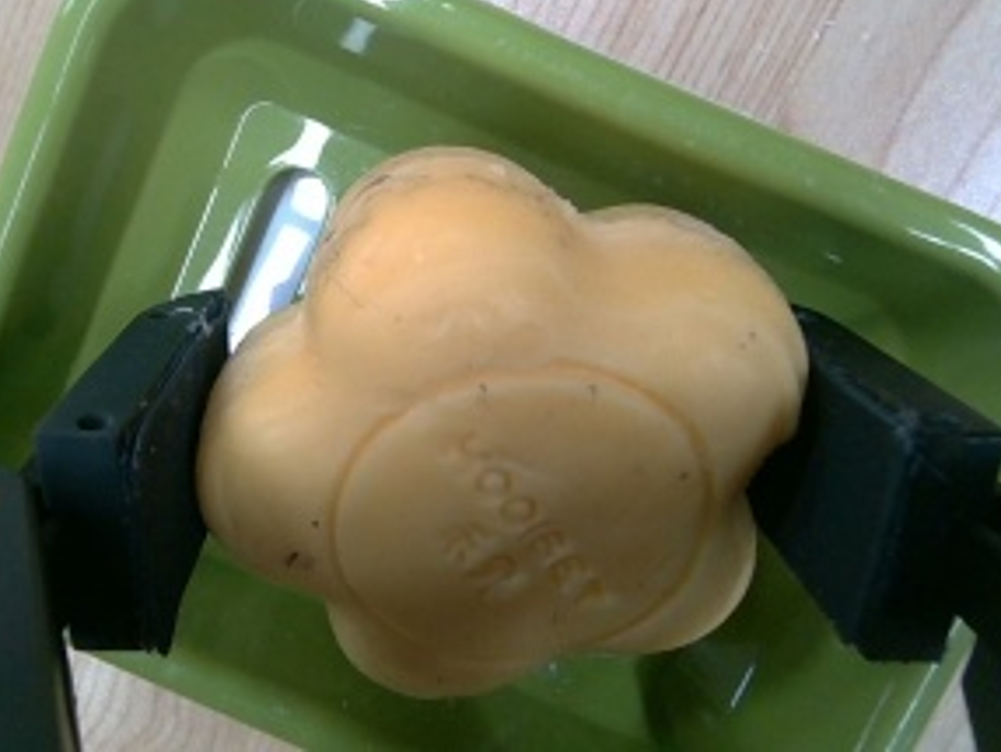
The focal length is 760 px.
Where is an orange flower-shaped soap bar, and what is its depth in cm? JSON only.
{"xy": [495, 424], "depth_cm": 6.0}
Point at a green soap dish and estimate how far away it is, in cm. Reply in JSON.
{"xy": [257, 54], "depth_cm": 10.3}
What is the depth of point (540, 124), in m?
0.092
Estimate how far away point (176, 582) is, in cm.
7.3
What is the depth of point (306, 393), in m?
0.064
